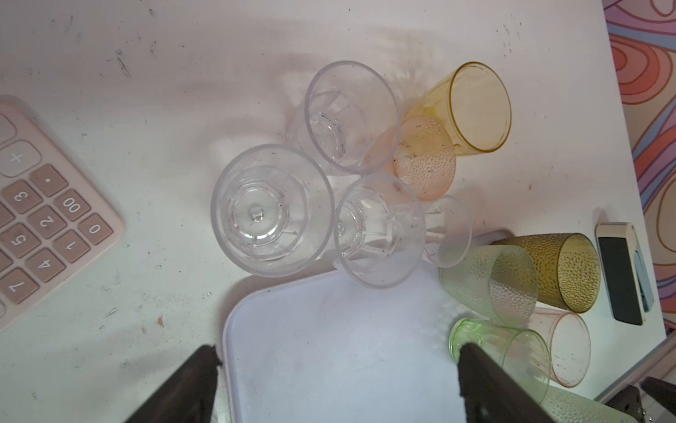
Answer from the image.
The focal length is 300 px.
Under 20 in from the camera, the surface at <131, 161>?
yes
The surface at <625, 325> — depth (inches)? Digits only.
21.0
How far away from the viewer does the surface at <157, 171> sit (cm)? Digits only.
25.4
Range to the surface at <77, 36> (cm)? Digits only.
23.3
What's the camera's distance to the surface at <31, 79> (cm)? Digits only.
22.1
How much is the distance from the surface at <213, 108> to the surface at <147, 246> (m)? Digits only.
0.123
